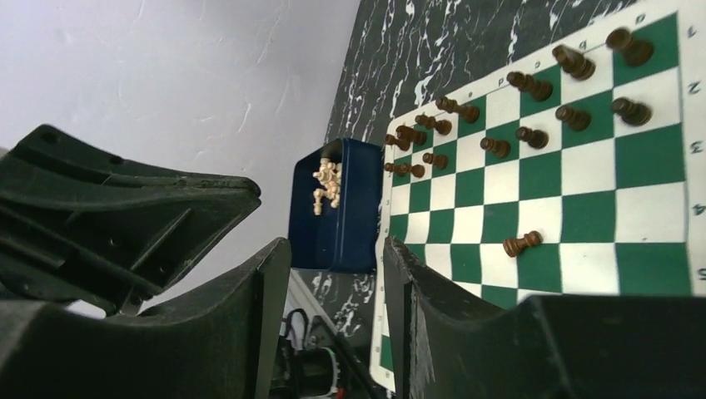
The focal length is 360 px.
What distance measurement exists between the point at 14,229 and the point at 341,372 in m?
0.418

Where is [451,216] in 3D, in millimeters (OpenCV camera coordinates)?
(101, 14, 371)

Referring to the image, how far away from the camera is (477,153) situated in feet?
1.158

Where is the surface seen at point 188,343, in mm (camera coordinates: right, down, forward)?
(-25, 21, 54)

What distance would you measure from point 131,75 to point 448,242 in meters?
0.546

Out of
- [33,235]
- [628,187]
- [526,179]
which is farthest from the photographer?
[526,179]

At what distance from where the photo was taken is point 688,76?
21.8 centimetres

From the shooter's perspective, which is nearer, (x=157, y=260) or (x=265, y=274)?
(x=265, y=274)

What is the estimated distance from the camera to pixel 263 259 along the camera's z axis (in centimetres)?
11.4

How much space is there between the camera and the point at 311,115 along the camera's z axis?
0.709 m

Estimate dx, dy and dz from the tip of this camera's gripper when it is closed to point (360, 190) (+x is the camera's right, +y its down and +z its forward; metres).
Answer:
(0.016, -0.034, 0.331)

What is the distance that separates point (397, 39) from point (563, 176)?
1.100 ft

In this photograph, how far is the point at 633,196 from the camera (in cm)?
23.3

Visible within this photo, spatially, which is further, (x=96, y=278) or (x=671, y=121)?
(x=671, y=121)

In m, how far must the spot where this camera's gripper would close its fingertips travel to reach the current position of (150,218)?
0.108

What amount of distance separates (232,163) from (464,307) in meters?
0.652

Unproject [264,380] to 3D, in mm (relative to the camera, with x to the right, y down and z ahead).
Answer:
(-25, 50, 100)

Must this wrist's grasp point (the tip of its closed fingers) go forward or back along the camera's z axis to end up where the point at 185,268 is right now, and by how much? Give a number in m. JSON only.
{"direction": "forward", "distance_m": 0.062}

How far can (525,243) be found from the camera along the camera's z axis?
11.35 inches

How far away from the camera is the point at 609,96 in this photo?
255mm

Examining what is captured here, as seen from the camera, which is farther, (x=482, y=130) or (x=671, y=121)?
(x=482, y=130)

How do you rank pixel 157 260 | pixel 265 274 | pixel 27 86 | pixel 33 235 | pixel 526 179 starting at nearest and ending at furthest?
pixel 265 274 < pixel 33 235 < pixel 157 260 < pixel 526 179 < pixel 27 86

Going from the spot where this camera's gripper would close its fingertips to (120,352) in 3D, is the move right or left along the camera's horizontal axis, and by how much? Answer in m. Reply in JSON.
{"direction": "left", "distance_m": 0.021}

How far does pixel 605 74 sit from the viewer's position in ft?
0.852

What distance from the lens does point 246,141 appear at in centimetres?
66.9

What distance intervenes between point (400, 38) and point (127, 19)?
1.362 ft

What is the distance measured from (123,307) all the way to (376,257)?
32.0 cm
